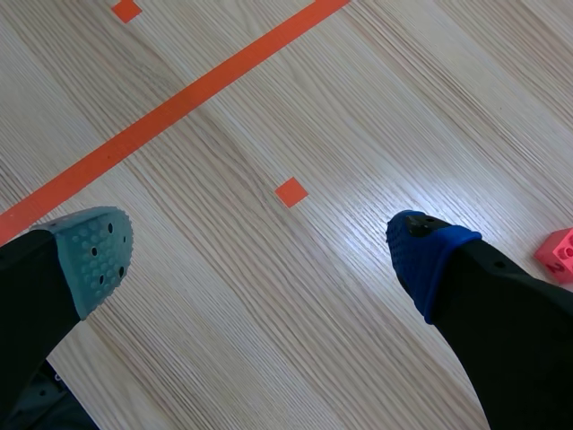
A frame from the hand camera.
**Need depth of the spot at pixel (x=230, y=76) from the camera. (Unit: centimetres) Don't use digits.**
Thirty centimetres.

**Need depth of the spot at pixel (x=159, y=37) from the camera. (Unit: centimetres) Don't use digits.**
Thirty centimetres.

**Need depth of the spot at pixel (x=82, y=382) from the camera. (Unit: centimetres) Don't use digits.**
Twenty-three centimetres.

